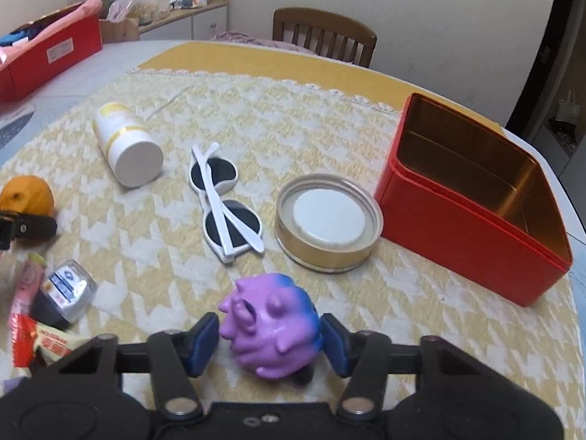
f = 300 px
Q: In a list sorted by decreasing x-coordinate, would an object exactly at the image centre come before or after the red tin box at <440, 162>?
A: after
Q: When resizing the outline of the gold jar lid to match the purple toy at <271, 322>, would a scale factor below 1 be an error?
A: no
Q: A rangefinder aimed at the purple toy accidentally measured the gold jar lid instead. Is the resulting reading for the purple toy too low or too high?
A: too high
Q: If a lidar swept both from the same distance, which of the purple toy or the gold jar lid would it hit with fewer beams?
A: the purple toy
